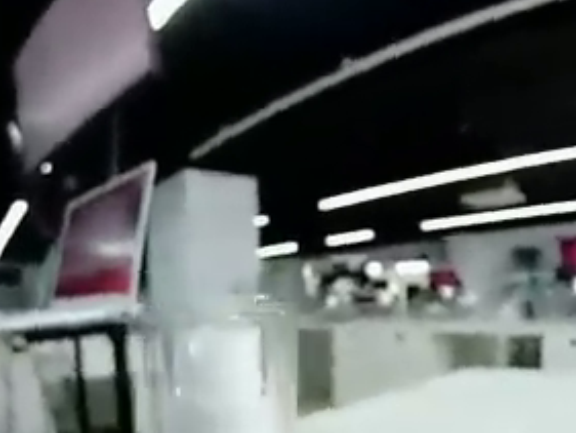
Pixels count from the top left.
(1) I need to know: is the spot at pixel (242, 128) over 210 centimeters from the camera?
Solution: Yep
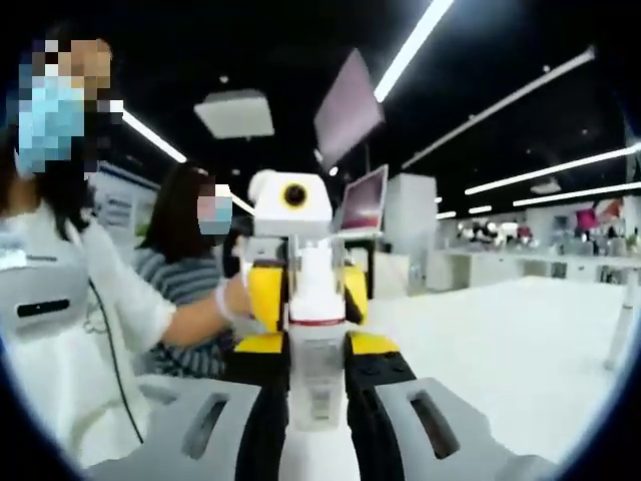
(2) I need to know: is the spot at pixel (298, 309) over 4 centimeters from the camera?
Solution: Yep
